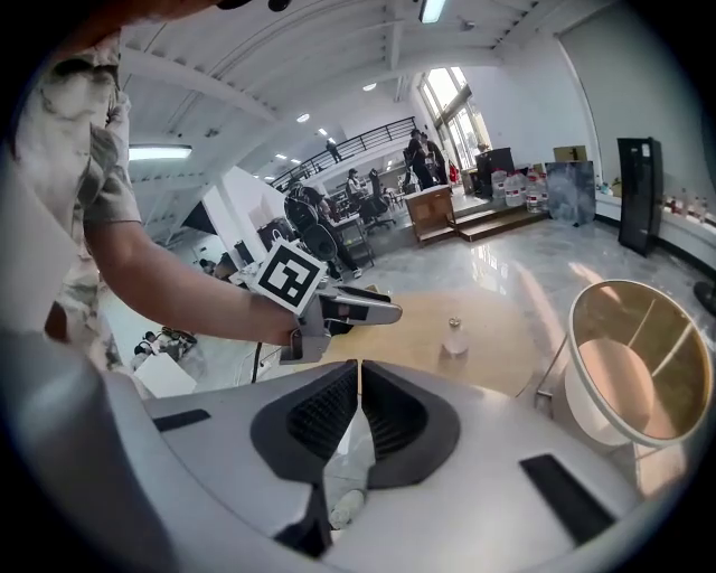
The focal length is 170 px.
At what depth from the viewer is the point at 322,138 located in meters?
5.638

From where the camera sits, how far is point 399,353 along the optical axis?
0.551m

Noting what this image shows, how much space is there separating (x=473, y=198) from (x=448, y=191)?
1.510 metres

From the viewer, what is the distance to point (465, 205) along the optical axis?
104.21 inches

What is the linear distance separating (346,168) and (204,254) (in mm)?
6871

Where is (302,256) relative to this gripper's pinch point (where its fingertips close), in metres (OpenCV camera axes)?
(-0.057, -0.080, 0.074)

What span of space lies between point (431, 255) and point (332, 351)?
1.955m

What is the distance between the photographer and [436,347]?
1.659 feet

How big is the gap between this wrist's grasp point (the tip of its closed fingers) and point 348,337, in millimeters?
648

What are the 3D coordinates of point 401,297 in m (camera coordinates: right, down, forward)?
(0.200, 0.081, 0.821)

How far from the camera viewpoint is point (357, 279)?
8.275 feet

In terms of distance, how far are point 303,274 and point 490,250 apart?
2.214 meters

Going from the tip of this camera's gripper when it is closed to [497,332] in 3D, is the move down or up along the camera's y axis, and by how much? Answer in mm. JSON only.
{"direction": "down", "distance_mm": 112}

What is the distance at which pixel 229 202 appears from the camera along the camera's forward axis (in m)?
2.633

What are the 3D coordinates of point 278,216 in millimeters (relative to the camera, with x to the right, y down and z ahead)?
(-2418, -1881, 4504)

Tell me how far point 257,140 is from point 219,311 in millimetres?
3542

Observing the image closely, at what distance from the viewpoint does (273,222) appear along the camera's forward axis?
3.028 m

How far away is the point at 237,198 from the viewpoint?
2.831m

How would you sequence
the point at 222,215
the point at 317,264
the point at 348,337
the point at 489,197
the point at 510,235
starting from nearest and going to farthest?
the point at 317,264 < the point at 348,337 < the point at 510,235 < the point at 489,197 < the point at 222,215

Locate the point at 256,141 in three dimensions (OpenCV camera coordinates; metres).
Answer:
(-1.806, -2.422, 2.172)

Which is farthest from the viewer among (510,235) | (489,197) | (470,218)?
(489,197)

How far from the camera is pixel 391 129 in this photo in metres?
6.327

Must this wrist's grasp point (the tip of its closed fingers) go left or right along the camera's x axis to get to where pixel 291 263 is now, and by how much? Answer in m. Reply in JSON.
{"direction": "left", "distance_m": 0.069}

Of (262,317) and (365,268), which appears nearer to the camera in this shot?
(262,317)

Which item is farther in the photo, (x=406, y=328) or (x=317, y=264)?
(x=406, y=328)

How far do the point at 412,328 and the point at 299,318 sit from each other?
53.3 centimetres
